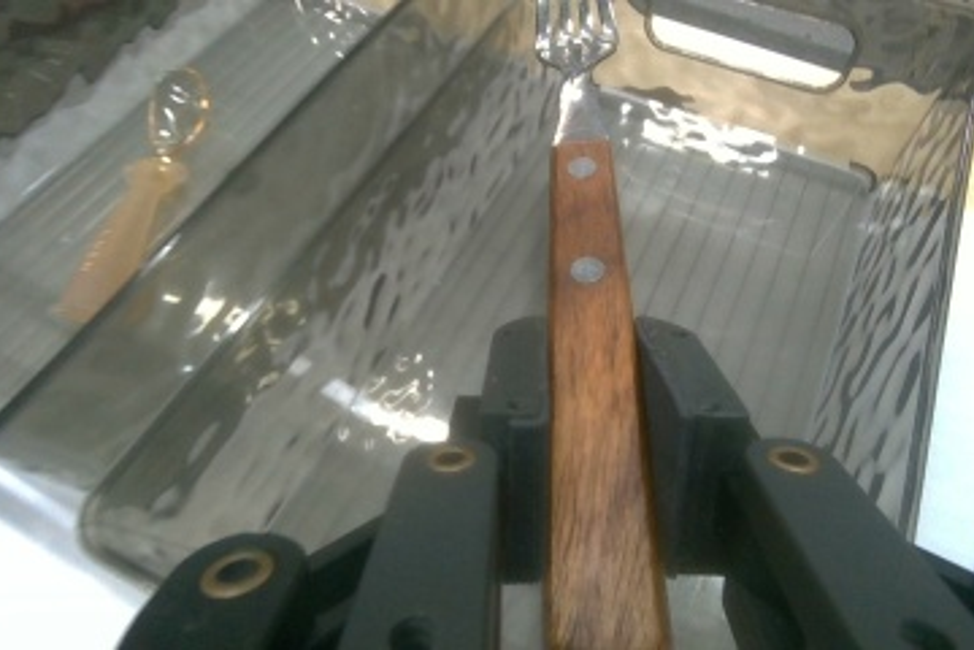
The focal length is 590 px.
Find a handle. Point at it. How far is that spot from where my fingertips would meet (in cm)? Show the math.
Where the fingertips would meet: pixel (584, 359), depth ≈ 11.2 cm
Handle: pixel (117, 250), depth ≈ 23.3 cm
Ahead = object depth - fingertip depth = 23.3 - 11.2 = 12.1 cm
Right of the fingertips ≈ -17.6 cm
Down from the fingertips ≈ -3.6 cm
Total distance = √(ahead² + right² + down²) = √(12.1² + (-17.6)² + (-3.6)²) = 21.7 cm
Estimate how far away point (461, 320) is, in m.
0.23
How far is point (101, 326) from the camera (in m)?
0.14
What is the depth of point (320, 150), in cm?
19.0
